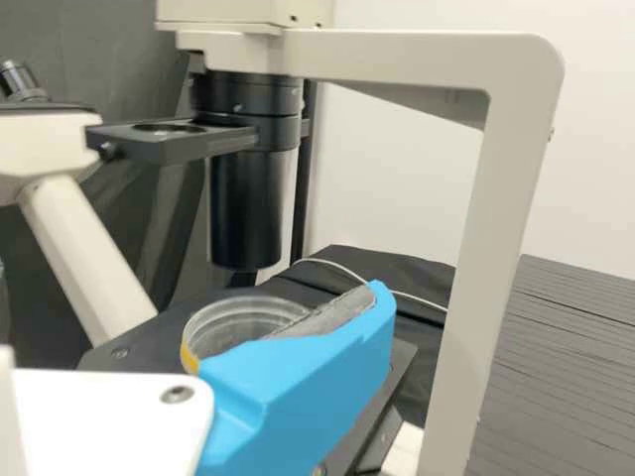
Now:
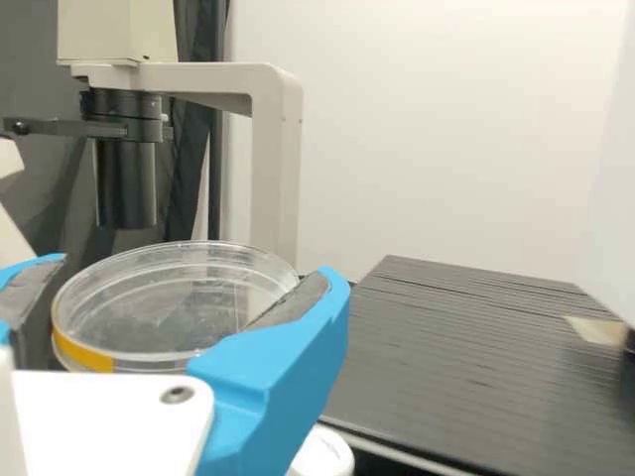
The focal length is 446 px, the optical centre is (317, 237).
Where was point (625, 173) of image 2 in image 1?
out of view
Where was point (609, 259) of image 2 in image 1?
out of view
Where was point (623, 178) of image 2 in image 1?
out of view
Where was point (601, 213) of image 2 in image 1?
out of view
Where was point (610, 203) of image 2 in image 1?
out of view
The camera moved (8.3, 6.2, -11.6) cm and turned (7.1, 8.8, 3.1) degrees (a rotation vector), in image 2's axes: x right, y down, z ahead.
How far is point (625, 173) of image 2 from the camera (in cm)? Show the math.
Same point in image 1: out of view, so can't triangulate
Depth: about 46.7 cm
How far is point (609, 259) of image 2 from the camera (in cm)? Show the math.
Same point in image 1: out of view, so can't triangulate
Depth: about 49.0 cm
